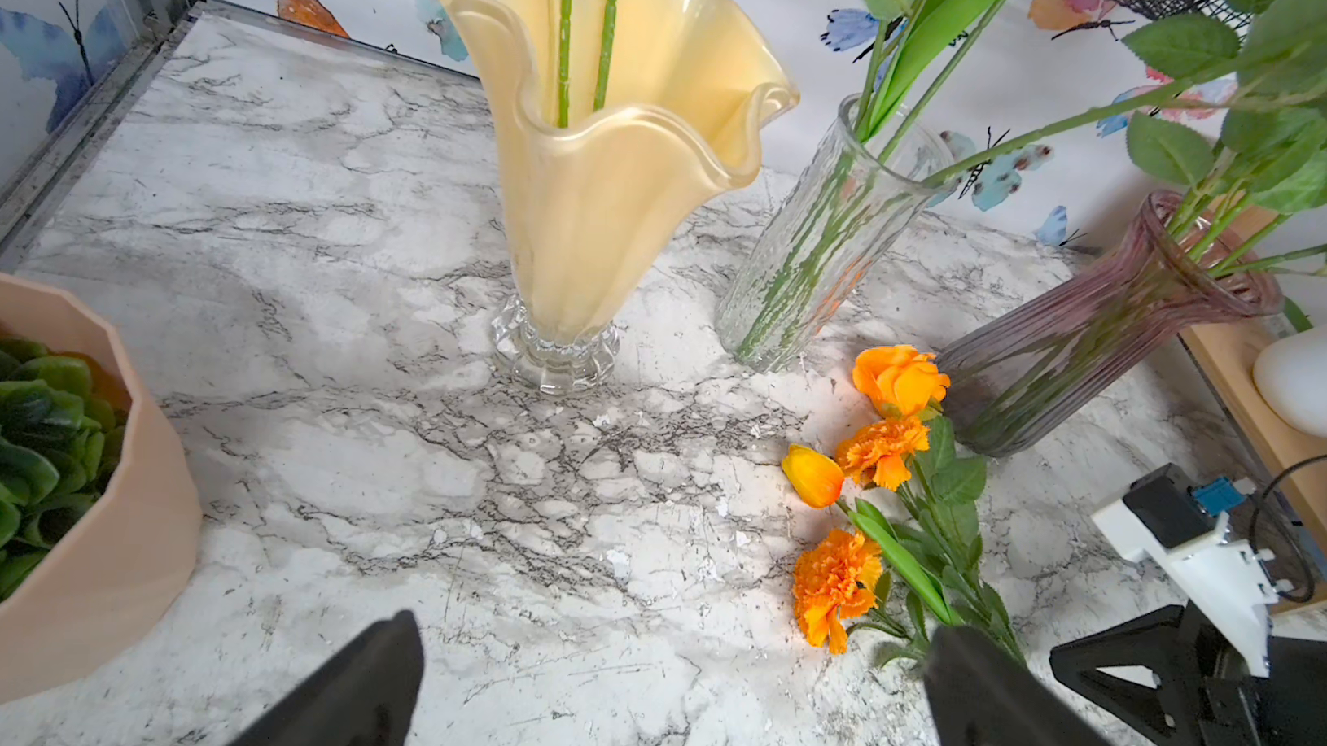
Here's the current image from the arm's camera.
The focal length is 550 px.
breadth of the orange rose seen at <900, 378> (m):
0.058
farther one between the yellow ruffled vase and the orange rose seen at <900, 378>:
orange rose
